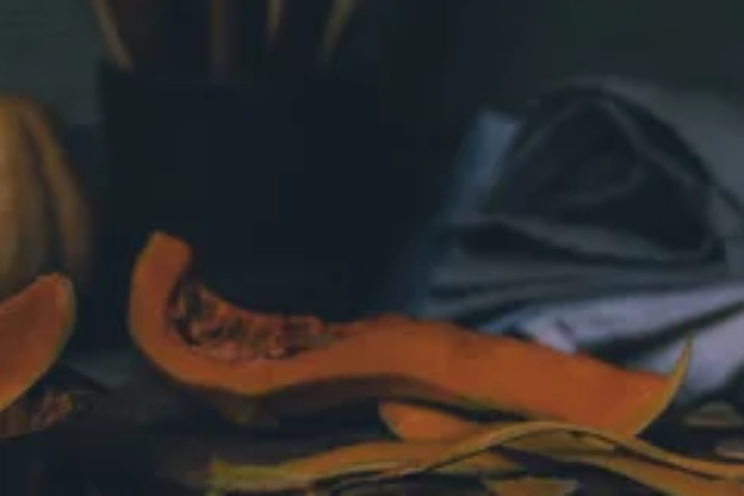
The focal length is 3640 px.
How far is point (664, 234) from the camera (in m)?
1.626
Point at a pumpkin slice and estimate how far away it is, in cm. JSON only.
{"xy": [364, 358], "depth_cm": 135.8}
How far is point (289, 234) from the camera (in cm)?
157.2
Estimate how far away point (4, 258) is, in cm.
158.9
